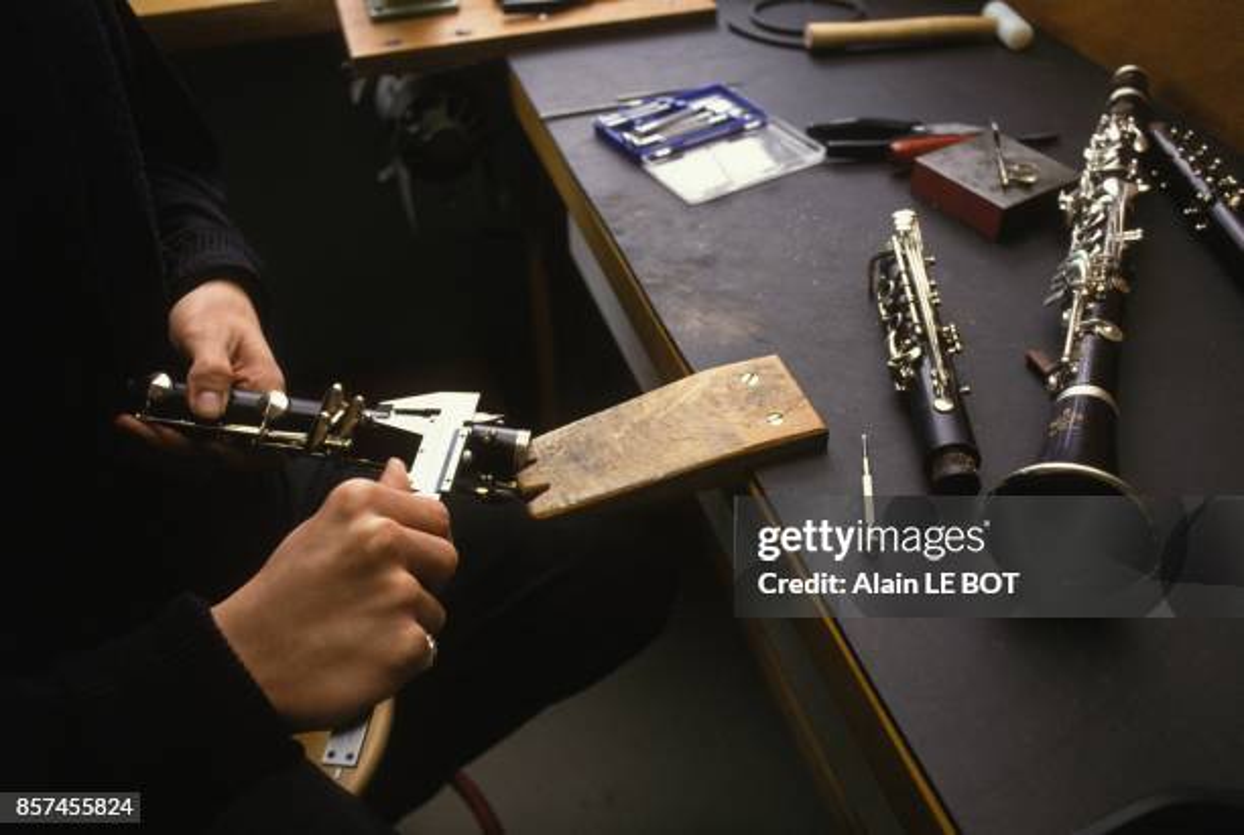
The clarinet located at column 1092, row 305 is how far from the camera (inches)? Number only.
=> 28
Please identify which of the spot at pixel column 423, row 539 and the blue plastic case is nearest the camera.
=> spot at pixel column 423, row 539
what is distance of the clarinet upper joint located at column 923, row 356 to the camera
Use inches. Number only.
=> 27
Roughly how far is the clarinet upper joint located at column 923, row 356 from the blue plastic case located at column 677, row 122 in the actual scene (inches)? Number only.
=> 14
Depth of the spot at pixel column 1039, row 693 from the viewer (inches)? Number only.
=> 22
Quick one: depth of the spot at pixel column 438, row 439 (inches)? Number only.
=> 27
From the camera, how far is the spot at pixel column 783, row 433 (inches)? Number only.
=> 26
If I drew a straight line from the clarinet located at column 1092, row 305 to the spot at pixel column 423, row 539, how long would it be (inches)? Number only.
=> 16
